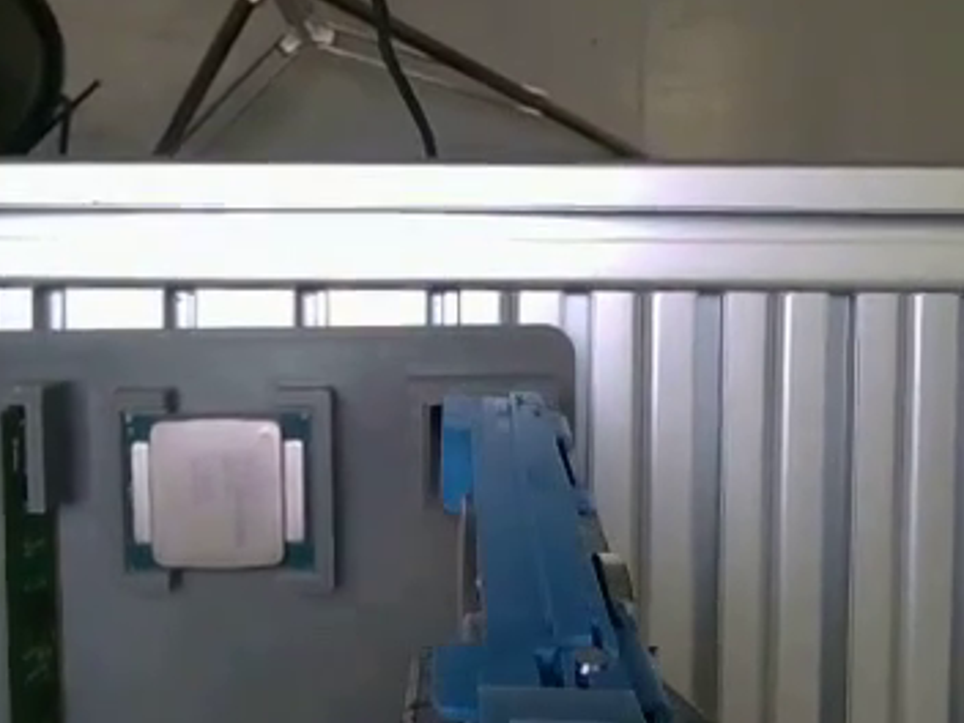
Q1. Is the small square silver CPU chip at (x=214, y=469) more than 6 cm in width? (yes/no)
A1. No.

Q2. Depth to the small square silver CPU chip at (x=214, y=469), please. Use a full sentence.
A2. From where the picture was taken, the small square silver CPU chip at (x=214, y=469) is about 31.2 cm away.

